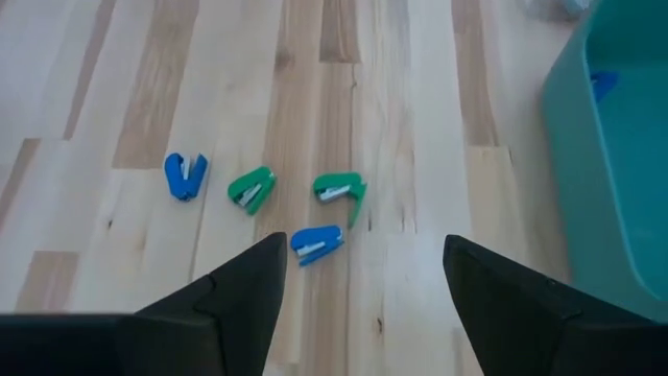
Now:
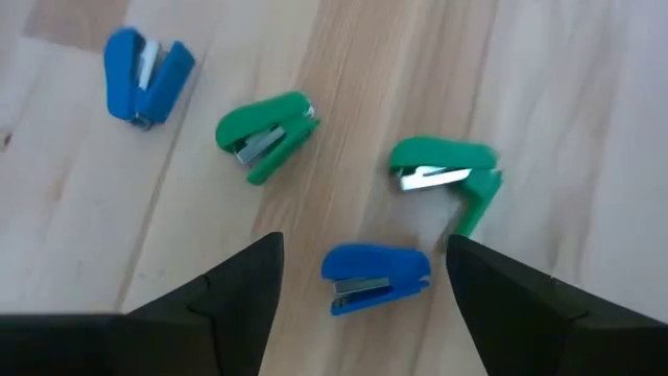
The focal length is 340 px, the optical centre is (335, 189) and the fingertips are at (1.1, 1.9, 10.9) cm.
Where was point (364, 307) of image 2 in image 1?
[315, 257]
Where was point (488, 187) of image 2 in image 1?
[361, 191]
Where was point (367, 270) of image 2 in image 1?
[313, 240]
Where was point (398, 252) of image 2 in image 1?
[326, 228]
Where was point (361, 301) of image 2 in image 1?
[314, 256]
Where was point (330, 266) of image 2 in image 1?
[294, 242]
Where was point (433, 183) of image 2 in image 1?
[335, 194]
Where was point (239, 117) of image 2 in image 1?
[238, 183]
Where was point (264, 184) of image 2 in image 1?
[255, 214]
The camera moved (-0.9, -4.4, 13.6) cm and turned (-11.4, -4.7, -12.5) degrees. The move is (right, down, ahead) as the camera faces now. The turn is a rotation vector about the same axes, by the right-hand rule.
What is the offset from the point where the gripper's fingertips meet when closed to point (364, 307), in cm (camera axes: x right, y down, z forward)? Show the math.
Match in image 1: (315, 257)
Lens distortion: small
Without the rotation = (315, 257) rotated by (11.4, 4.7, 12.5) degrees = (336, 186)
Disparity in y = 186 - 307 = -121 px
Pixels from centre = 186 - 189 = -3 px
Depth = (focal length × move down - pixels from centre × move ahead) / disparity = (340 × (-4.4) - (-3) × 13.6) / (-121) = (-1496 - (-40.8)) / (-121) = -1455.2 / (-121) = 12.0 cm
Right of the camera = (x - centre x) × depth / focal length = (364 - 335) × 12.0 / 340 = 1.0 cm
Down from the camera = (y - centre y) × depth / focal length = (307 - 189) × 12.0 / 340 = 4.2 cm
From the fingertips = (right, down, depth) - fingertips = (1.0, 4.2, 12.0) - (1.1, 1.9, 10.9) = (-0.1, 2.3, 1.1) cm
Between the fingers? no
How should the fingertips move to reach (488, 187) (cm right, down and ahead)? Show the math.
Match in image 1: (361, 191)
Lens distortion: small
Without the rotation = (361, 191) rotated by (11.4, 4.7, 12.5) degrees = (396, 132)
Disparity in x = 396 - 488 = -92 px
Pixels from centre = 396 - 335 = 61 px
Depth = (focal length × move right - pixels from centre × move ahead) / disparity = (340 × (-0.9) - 61 × 13.6) / (-92) = (-306 - 829.6) / (-92) = -1135.6 / (-92) = 12.3 cm
Right of the camera = (x - centre x) × depth / focal length = (488 - 335) × 12.3 / 340 = 5.5 cm
Down from the camera = (y - centre y) × depth / focal length = (187 - 189) × 12.3 / 340 = -0.1 cm
From the fingertips = (right, down, depth) - fingertips = (5.5, -0.1, 12.3) - (1.1, 1.9, 10.9) = (4.4, -2.0, 1.4) cm
Between the fingers? no
